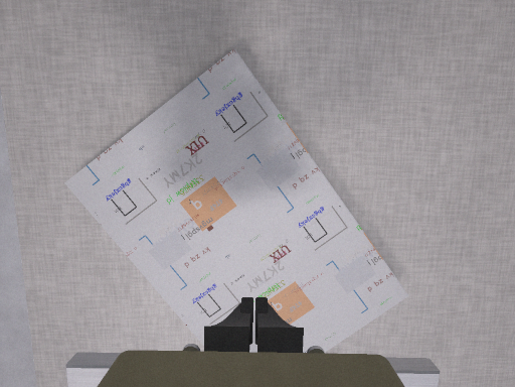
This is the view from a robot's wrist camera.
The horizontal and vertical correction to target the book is 2cm to the left and 2cm up.
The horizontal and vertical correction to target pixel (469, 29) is 17cm to the right and 17cm up.
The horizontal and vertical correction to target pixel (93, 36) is 13cm to the left and 16cm up.
